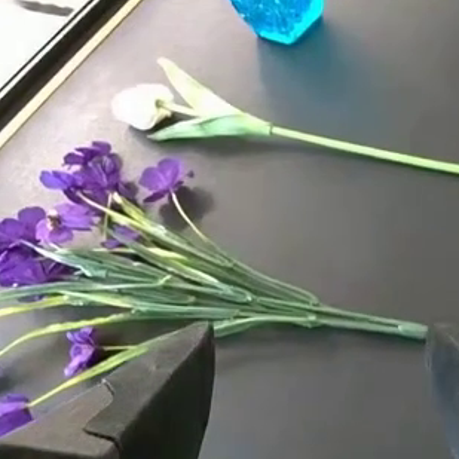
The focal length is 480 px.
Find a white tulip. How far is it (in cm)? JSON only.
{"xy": [138, 110], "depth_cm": 35.6}
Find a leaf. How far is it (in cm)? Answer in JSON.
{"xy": [228, 125], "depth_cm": 32.2}
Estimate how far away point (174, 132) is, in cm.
34.3
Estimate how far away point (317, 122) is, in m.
0.32
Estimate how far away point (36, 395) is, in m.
0.27
